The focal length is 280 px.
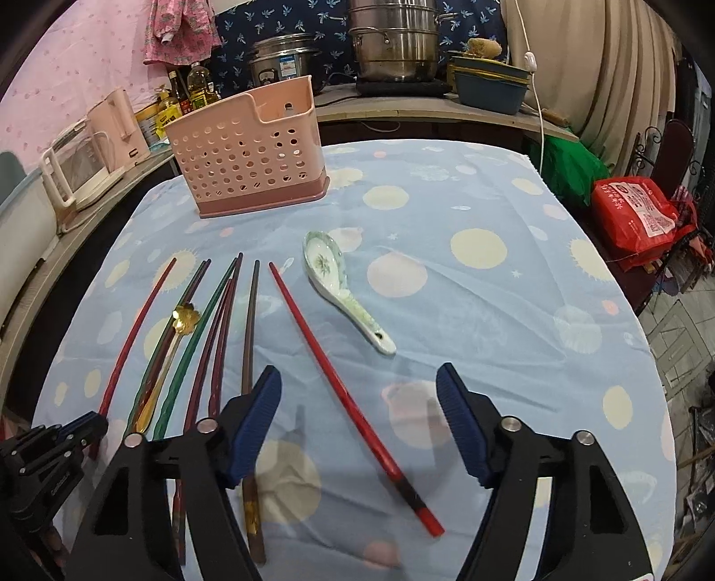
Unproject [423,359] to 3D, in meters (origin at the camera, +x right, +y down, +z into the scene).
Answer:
(0.040, 0.037, 0.168)

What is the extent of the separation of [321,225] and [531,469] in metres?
0.26

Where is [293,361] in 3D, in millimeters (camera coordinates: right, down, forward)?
(-43, 40, 176)

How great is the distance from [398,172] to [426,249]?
0.530 feet

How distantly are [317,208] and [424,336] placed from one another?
19.2 cm

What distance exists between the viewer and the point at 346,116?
52.3 cm

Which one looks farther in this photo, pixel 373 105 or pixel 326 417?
pixel 373 105

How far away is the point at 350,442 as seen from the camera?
0.458 feet

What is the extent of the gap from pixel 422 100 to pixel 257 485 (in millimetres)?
829

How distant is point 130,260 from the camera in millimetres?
293

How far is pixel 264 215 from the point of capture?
0.30 metres

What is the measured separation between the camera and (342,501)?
118mm

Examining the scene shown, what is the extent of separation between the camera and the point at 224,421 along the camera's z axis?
0.08 meters

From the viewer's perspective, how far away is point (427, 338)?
17.7 cm

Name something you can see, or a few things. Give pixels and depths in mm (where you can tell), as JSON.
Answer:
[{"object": "rice cooker", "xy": [281, 58]}, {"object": "red bag", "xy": [639, 214]}, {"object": "white ceramic spoon", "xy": [344, 291], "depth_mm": 209}, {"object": "steel pot", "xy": [393, 40]}]

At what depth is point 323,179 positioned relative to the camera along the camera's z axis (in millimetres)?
312

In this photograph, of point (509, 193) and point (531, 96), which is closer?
point (509, 193)
